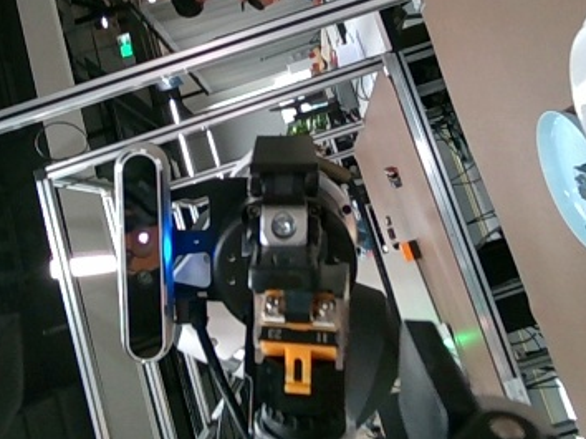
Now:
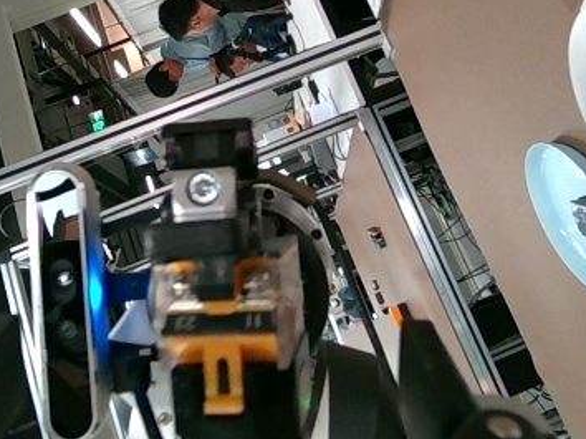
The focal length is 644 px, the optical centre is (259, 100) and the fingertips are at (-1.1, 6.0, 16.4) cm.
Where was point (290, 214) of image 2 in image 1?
[327, 196]
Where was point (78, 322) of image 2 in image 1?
[153, 273]
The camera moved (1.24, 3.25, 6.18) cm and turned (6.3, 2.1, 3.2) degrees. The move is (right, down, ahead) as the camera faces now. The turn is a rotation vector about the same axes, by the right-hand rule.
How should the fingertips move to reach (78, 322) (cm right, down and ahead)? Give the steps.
In image 1: (153, 273)
Lens distortion: small
Corrected for the turn = (153, 273) rotated by (-6.3, -2.1, -3.2) degrees = (136, 360)
Parallax in x = 136 - 78 = 58 px
Pixels from centre = 136 - 259 = -123 px
Depth = (focal length * move right - pixels from centre * move ahead) / parallax = (644 * 1.24 - (-123) * 6.18) / 58 = (798.56 - (-760.14)) / 58 = 1558.7 / 58 = 26.9 cm
Right of the camera = (x - centre x) * depth / focal length = (78 - 259) * 26.9 / 644 = -7.6 cm
Down from the camera = (y - centre y) * depth / focal length = (322 - 100) * 26.9 / 644 = 9.3 cm
Offset = (right, down, depth) - fingertips = (-7.6, 9.3, 26.9) - (-1.1, 6.0, 16.4) = (-6.5, 3.3, 10.5) cm
Would closing now pinch that exact spot? no
